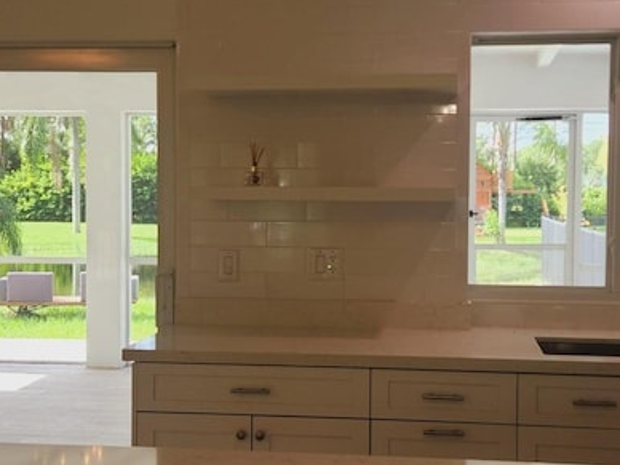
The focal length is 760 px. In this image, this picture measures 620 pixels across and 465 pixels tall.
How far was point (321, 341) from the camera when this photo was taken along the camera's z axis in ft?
8.38

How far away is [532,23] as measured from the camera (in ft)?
9.30

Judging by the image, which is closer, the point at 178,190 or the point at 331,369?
the point at 331,369

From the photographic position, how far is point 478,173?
336 cm

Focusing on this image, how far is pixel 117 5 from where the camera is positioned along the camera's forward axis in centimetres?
295

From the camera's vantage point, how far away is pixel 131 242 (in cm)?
312

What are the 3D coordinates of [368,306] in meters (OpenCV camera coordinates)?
(0.22, 0.28, 2.90)

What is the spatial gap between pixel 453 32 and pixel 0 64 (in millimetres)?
1792

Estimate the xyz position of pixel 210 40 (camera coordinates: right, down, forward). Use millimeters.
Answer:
(-385, -738, 2933)

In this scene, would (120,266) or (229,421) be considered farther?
(120,266)

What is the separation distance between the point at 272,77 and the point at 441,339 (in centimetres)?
111

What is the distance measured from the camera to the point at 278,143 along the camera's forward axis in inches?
115

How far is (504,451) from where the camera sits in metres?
2.29

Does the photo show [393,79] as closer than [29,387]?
Yes

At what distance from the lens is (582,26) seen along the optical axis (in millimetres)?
2819

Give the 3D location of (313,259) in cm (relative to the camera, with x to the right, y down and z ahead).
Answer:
(2, 11, 293)

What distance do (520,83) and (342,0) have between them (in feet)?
6.07

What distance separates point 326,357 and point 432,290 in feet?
2.35

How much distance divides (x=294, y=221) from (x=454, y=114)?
2.39 feet

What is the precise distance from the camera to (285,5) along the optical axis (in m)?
2.91

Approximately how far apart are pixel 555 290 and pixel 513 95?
1.80 metres
